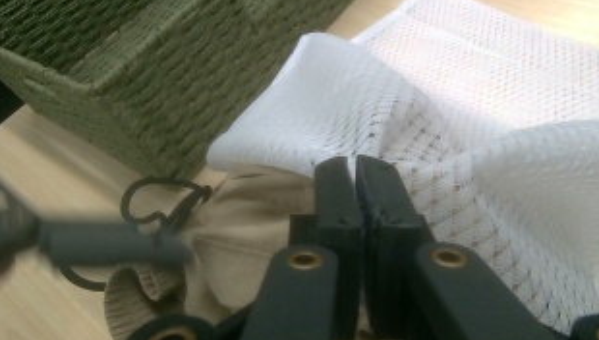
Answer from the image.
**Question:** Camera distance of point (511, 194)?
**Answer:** ~149 millimetres.

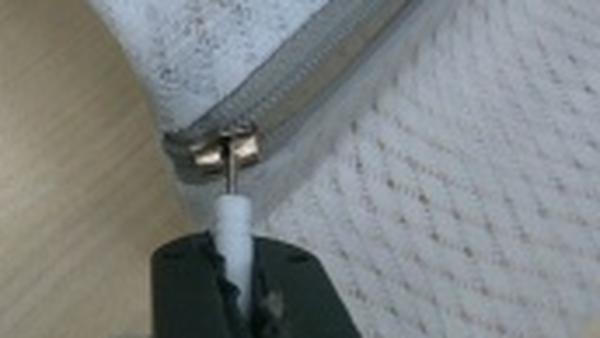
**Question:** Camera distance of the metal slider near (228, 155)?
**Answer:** ~112 millimetres.

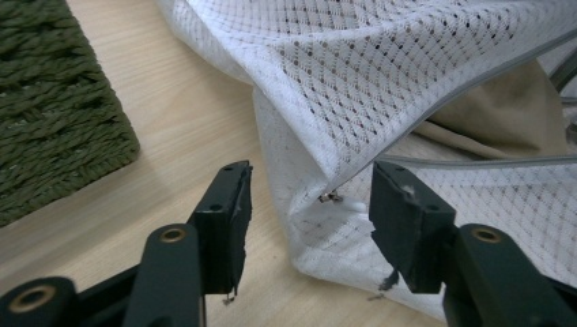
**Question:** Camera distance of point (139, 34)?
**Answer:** ~256 millimetres.

